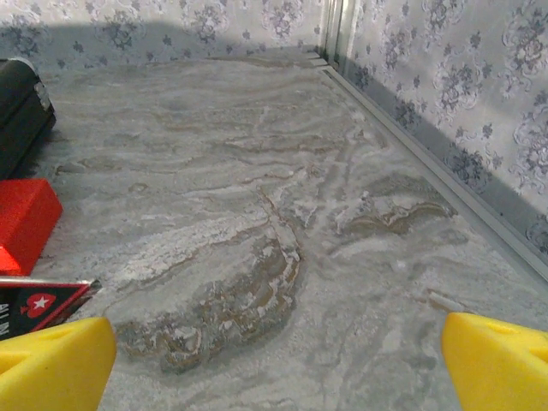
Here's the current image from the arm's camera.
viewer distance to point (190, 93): 38.6 cm
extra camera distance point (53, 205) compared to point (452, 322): 14.1 cm
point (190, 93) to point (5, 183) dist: 21.8 cm
